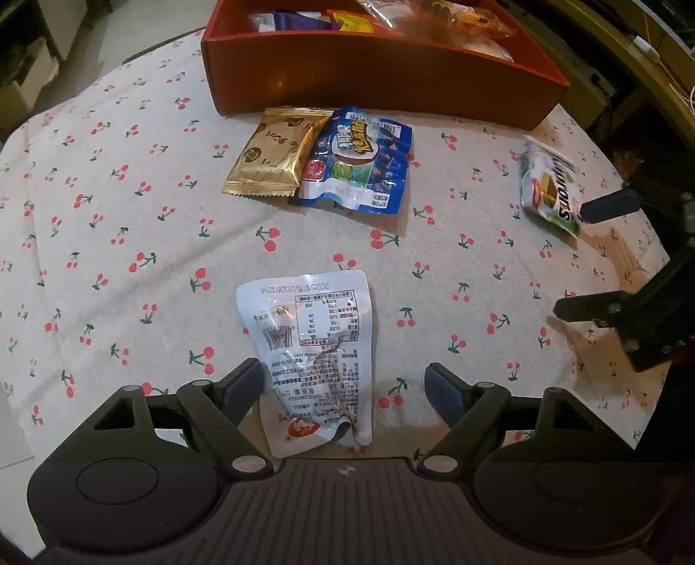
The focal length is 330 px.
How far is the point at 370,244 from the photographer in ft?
0.61

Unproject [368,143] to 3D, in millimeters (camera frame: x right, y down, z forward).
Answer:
(13, -94, 188)

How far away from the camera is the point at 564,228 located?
20.4cm

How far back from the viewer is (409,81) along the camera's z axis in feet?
0.63

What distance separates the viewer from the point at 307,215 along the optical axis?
0.608ft

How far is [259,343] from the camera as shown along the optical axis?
6.11 inches

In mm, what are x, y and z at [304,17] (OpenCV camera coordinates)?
(-36, -230, 195)

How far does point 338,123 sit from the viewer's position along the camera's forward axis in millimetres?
193

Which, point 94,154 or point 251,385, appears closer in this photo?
point 251,385

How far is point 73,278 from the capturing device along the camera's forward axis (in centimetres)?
15.1

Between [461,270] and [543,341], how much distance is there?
76 mm

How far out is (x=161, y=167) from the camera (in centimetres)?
18.2

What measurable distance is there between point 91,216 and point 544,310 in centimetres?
31.4

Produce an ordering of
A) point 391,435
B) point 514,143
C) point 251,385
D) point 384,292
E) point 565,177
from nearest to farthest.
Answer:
point 251,385 < point 391,435 < point 384,292 < point 565,177 < point 514,143

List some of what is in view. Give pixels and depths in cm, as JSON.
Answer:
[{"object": "blue packet", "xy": [361, 167], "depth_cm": 18.4}, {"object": "gold packet", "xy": [276, 152], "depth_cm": 17.8}, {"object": "red box", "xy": [391, 78], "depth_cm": 18.9}, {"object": "white snack pouch", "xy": [315, 348], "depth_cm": 15.6}]

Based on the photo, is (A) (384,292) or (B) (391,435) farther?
(A) (384,292)

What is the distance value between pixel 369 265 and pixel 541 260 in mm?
130

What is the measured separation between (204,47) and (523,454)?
0.776ft
